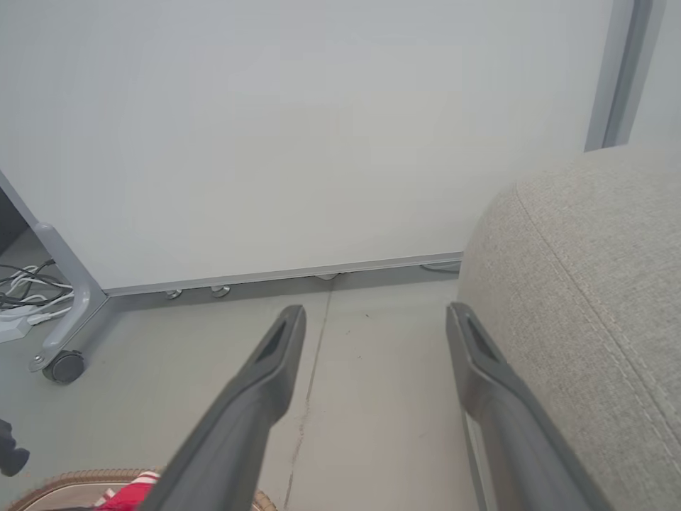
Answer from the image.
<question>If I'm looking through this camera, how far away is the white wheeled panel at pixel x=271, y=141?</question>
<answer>22 in</answer>
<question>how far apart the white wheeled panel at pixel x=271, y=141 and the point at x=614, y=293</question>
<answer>20 in</answer>
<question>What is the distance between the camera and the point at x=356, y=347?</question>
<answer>24 in</answer>
